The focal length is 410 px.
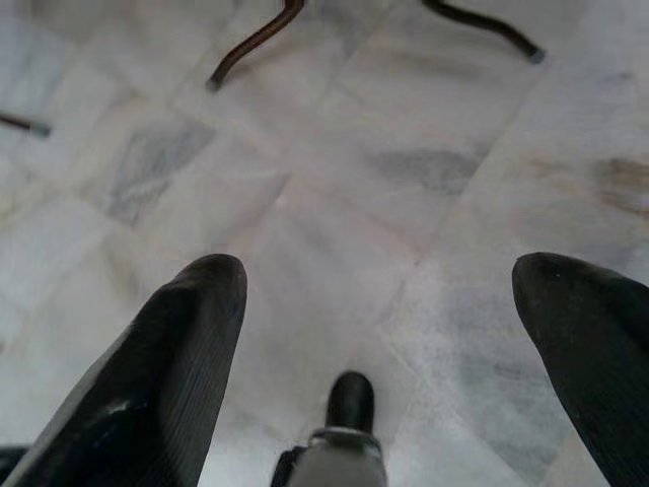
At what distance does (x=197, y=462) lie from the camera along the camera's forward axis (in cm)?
6.9

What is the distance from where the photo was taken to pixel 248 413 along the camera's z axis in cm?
65.3

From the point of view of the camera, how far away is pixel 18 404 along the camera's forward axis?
73.2 cm

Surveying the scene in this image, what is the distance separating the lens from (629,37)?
824mm

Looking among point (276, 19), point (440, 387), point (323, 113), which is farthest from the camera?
point (323, 113)

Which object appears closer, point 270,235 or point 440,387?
point 440,387

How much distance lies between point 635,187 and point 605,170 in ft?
0.17

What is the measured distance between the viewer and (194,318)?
68 mm

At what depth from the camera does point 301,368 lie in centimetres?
66.0

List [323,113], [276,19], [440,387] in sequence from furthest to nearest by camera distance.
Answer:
[323,113] → [276,19] → [440,387]

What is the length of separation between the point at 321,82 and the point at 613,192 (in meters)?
0.56

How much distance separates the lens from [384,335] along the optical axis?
65.6 cm

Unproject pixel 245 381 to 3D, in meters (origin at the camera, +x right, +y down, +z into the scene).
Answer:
(-0.128, 0.230, 0.667)

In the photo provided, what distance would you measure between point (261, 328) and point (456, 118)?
525 mm

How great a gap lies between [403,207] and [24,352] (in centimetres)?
74.3

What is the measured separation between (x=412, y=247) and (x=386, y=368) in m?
0.20

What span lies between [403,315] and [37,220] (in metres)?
0.75

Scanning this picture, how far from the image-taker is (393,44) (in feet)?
2.79

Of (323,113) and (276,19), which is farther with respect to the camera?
(323,113)

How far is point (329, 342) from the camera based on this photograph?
66.5 centimetres

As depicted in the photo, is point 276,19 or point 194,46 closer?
point 276,19

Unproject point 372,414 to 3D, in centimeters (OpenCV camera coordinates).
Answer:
(7.3, 26.3, 62.2)

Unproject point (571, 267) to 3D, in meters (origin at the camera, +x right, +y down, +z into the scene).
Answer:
(0.048, 0.005, 0.080)
